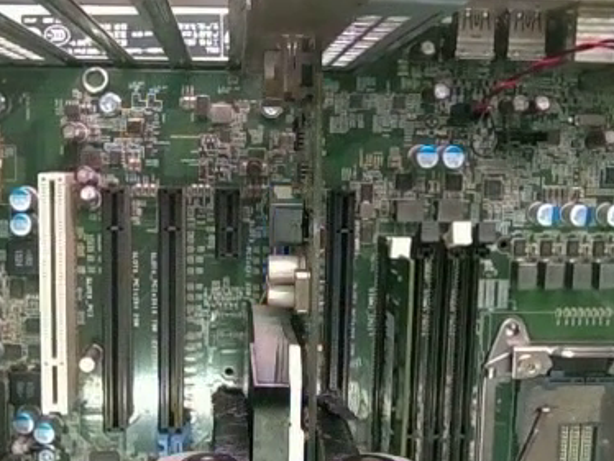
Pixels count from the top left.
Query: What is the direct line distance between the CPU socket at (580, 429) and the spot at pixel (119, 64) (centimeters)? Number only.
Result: 22.2
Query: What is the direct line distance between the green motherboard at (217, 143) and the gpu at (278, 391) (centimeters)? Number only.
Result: 12.2
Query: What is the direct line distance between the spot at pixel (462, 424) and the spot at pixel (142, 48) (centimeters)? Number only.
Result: 18.0
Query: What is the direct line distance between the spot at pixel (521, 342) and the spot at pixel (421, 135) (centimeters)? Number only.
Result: 8.8
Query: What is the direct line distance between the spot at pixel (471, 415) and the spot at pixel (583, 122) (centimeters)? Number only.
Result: 11.8
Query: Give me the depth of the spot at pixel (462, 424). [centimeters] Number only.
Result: 25.4
